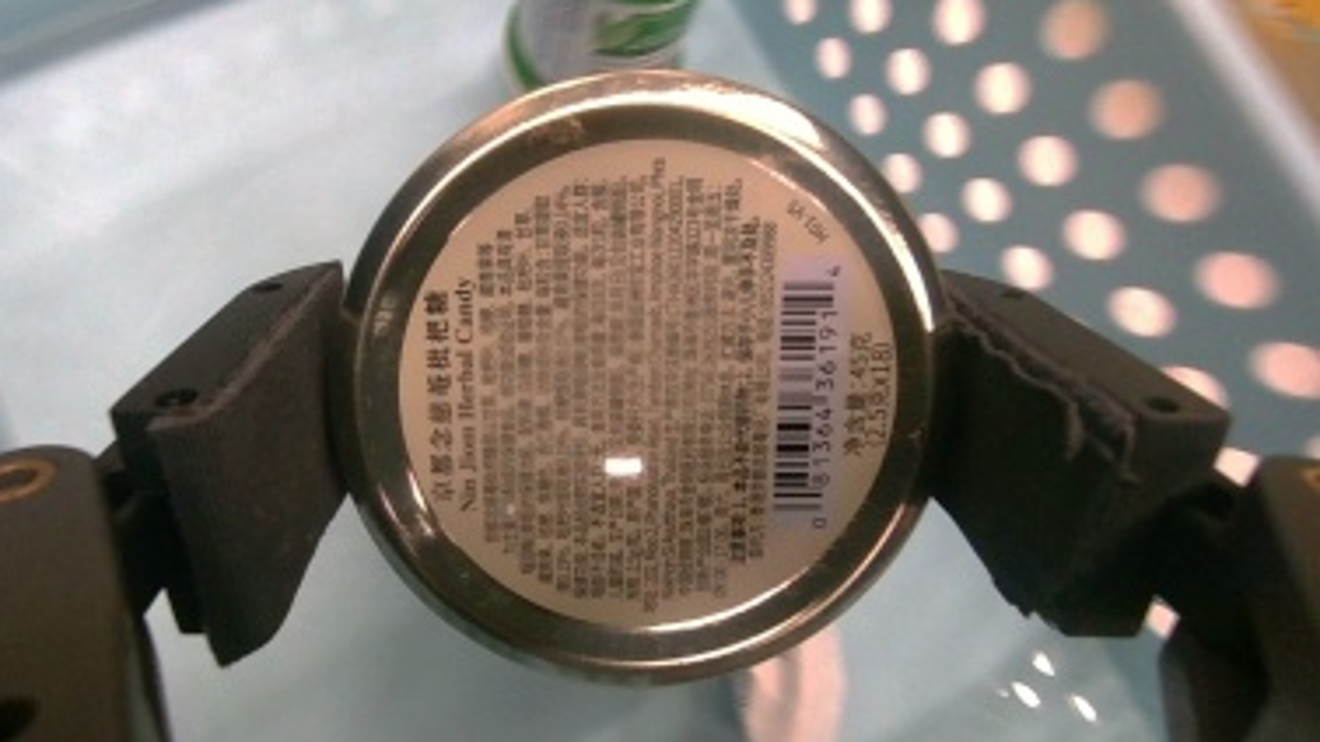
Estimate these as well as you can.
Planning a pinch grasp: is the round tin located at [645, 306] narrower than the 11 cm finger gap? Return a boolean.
True
